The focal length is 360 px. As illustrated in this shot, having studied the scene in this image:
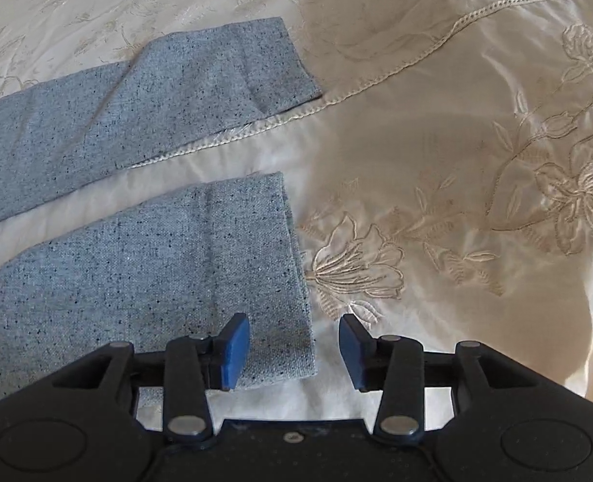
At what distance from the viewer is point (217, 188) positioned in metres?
0.218

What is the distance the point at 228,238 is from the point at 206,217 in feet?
0.075

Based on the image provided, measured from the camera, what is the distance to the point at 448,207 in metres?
0.195

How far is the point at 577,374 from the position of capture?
0.137 metres

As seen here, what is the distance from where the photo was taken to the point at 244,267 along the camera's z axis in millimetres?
181

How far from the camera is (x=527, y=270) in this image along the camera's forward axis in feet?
0.526

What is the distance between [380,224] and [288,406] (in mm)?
118

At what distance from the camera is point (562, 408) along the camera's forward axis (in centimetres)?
5.1

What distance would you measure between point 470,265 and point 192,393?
0.167 m

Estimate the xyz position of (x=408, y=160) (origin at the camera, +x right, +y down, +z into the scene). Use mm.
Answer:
(72, -51, 219)

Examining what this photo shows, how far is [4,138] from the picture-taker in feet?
0.916

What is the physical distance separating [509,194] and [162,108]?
0.910ft

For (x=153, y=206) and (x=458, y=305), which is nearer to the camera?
(x=458, y=305)

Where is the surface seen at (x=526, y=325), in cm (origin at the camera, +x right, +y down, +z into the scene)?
(12.4, 4.6, 16.1)

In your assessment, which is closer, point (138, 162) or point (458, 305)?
point (458, 305)

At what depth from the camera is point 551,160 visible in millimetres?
147

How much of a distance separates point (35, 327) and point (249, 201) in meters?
0.149

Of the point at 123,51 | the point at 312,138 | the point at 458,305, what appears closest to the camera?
the point at 458,305

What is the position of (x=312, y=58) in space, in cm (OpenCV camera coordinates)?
(1.4, -16.5, 29.6)

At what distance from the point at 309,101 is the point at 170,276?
0.175 m

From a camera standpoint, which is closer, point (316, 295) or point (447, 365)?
point (447, 365)

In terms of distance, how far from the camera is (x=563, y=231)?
14.3cm

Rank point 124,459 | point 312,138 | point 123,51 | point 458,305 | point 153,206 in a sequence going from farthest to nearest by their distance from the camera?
point 123,51, point 312,138, point 153,206, point 458,305, point 124,459
